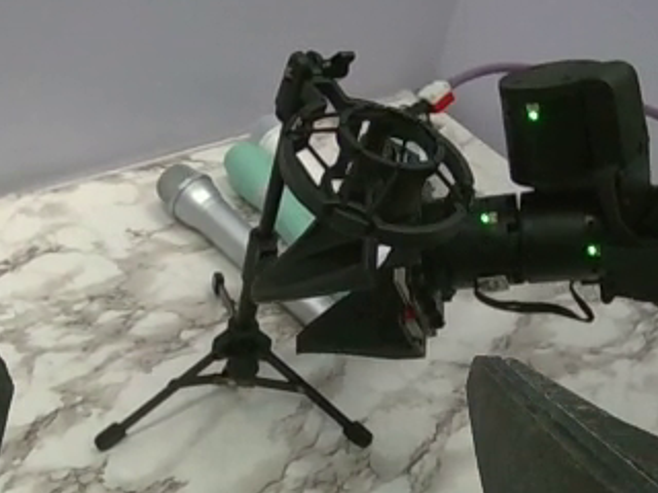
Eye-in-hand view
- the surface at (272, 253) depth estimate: 50.8 centimeters
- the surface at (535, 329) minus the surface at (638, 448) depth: 65.2 centimeters
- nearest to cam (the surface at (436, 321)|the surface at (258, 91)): the surface at (436, 321)
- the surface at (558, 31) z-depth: 91.0 centimeters
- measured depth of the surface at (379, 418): 62.9 centimeters
